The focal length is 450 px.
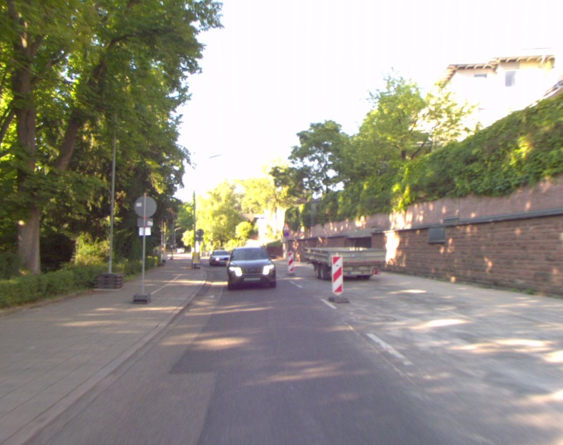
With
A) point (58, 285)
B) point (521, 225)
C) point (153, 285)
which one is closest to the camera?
point (58, 285)

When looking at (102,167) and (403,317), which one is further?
(102,167)

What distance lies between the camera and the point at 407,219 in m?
24.2

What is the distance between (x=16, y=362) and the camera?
6.29 meters

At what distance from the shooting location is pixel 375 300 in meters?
13.2

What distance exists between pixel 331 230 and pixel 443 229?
18236 mm

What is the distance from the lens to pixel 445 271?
61.3ft

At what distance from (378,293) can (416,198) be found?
970 centimetres

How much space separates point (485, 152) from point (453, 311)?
8486mm

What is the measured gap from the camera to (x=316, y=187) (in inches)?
1799

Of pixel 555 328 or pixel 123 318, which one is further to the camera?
pixel 123 318

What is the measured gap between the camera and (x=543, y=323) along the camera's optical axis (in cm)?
913

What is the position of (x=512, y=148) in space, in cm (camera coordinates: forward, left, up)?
(1538, -766, 243)

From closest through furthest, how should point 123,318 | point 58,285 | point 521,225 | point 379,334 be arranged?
point 379,334 → point 123,318 → point 58,285 → point 521,225

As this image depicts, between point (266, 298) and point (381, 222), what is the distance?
1522cm

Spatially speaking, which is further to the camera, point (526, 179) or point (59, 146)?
point (59, 146)

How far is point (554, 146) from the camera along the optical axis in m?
13.5

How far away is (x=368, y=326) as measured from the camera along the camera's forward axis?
9091 mm

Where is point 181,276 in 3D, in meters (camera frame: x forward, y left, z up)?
(23.74, 5.40, -2.95)

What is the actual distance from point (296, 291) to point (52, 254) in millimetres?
12565

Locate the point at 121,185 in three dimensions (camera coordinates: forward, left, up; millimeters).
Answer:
(17961, 6417, 1467)

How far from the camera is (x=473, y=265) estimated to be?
655 inches

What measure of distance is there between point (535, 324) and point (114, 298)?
11439 mm
